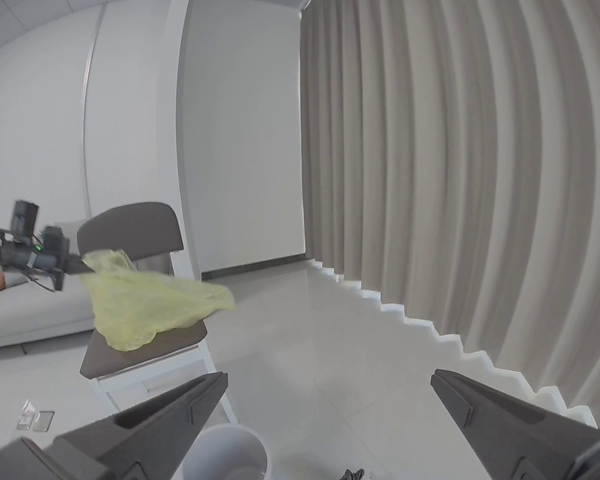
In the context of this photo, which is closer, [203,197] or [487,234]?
[487,234]

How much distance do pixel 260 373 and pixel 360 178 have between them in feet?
4.647

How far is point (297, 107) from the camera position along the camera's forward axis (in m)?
2.235

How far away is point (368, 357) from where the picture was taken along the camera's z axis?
38.52 inches

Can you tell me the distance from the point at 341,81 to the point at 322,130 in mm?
438

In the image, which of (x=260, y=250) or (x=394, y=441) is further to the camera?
(x=260, y=250)

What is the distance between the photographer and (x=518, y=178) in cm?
61.8

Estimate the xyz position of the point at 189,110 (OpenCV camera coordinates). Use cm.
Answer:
(-102.5, -119.8, 182.5)

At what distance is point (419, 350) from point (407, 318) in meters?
0.334

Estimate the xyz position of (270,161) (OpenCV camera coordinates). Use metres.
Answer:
(-0.301, -0.789, 2.211)

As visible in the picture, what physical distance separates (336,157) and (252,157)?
2.830 ft

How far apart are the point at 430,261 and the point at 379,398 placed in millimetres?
767

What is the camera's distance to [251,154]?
2.124m

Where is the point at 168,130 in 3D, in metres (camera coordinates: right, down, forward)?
(-0.791, -0.659, 1.183)

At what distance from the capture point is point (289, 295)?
1765 millimetres

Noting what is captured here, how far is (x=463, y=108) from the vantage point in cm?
77.7

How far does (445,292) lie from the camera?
0.985 metres

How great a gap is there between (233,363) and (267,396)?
0.965 ft

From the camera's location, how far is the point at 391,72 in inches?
43.16

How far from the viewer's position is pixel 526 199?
1.923 feet

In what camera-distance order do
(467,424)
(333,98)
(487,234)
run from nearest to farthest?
(467,424), (487,234), (333,98)

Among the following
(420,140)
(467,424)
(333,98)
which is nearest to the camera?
(467,424)

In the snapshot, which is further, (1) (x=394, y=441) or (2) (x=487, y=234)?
(2) (x=487, y=234)
